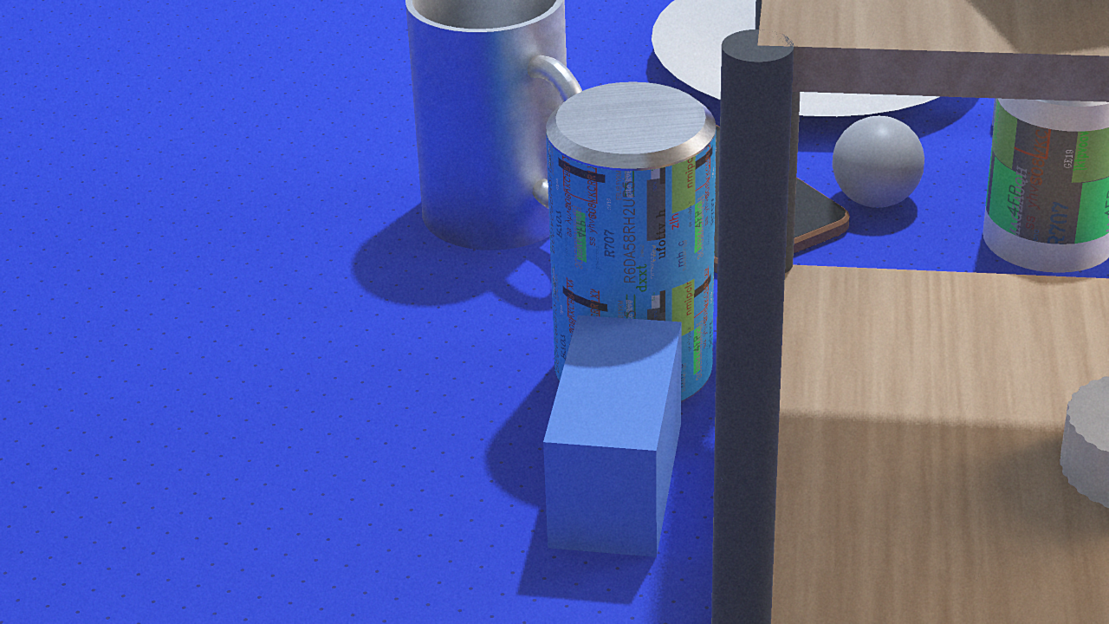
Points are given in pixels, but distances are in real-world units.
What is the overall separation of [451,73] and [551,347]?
0.129 m

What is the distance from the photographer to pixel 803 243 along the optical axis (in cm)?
92.1

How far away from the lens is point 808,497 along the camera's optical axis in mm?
756

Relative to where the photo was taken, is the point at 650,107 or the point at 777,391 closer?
the point at 777,391

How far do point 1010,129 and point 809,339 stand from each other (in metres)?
0.135

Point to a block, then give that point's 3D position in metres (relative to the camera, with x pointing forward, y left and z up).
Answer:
[613,436], at (0.731, -0.022, -0.045)

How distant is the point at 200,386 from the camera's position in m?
0.850

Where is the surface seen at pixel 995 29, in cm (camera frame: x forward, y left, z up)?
(54.9, -12.0, 7.7)

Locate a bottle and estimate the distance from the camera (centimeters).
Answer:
[1049, 185], 87.9 centimeters

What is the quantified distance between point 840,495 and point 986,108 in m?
0.342

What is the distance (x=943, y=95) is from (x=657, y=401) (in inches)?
9.09

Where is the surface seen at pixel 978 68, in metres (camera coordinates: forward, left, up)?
(0.541, -0.114, 0.065)

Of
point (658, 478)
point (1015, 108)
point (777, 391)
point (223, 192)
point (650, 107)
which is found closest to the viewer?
point (777, 391)

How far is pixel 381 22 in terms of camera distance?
113.5 cm

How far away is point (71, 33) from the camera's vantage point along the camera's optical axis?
3.726ft

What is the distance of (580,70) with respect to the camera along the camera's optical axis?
3.540ft

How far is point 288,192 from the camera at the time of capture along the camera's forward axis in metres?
0.982

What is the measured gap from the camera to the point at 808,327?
0.849 metres
